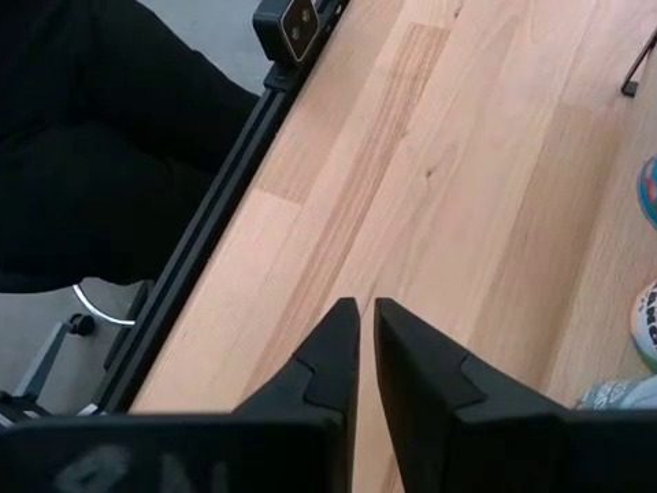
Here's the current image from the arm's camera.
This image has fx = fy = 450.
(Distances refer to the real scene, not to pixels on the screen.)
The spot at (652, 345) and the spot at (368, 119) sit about 0.232 m from each other.
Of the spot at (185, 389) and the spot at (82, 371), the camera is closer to the spot at (185, 389).
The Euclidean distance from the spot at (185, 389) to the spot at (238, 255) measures 0.099 m.
